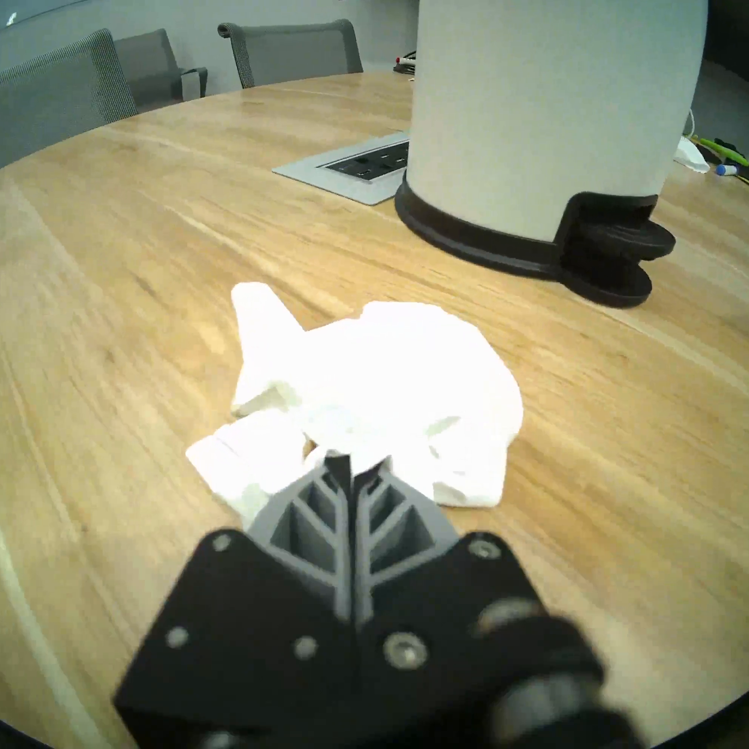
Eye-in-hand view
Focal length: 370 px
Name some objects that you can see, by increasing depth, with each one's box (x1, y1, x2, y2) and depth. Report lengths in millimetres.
1. grey mesh chair: [218, 19, 363, 88], 754 mm
2. grey mesh chair: [114, 28, 207, 113], 1681 mm

